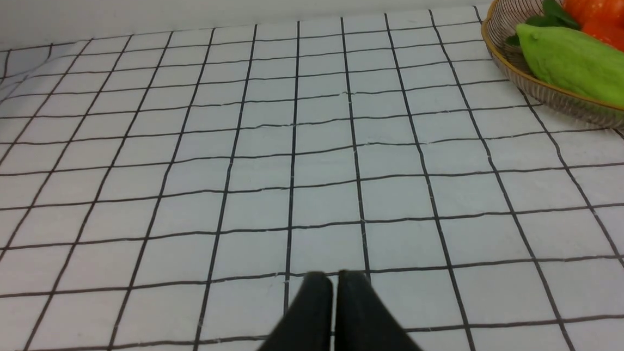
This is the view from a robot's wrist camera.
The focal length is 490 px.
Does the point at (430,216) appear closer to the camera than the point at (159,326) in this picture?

No

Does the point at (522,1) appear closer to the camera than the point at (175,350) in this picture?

No

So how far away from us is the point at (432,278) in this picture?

~11.2 inches

